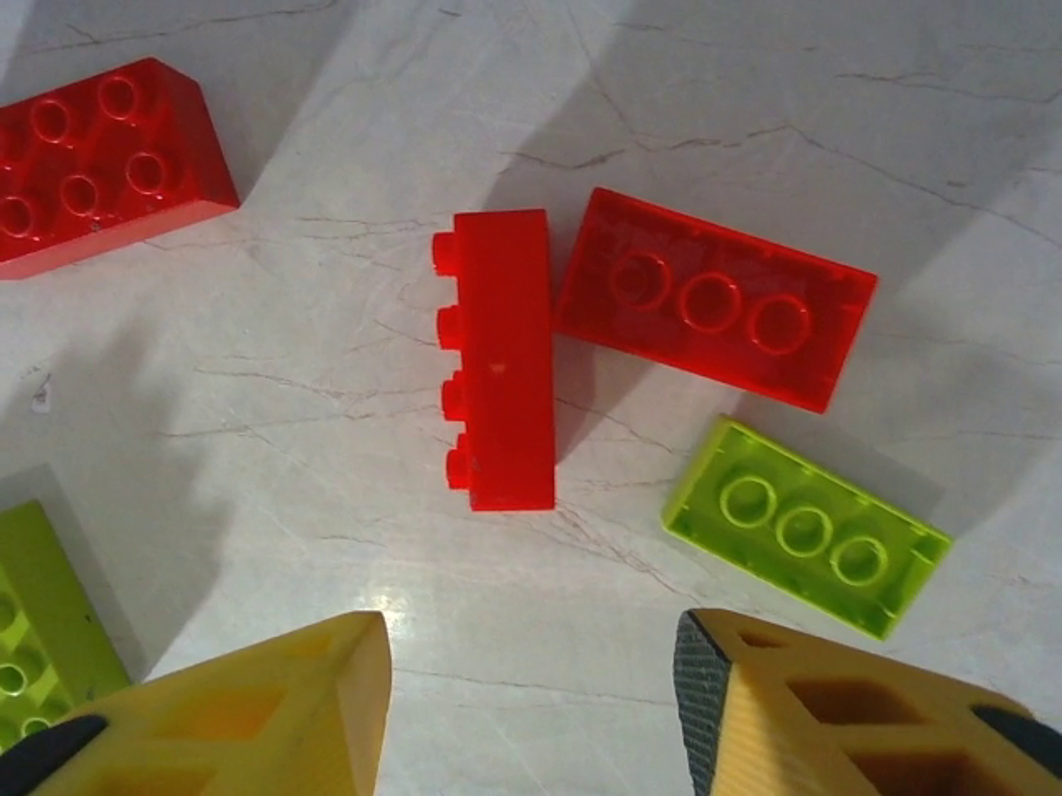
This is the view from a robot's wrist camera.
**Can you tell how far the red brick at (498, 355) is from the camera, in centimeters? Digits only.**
13.6

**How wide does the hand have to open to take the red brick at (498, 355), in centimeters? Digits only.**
1.9

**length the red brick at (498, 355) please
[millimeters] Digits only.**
63

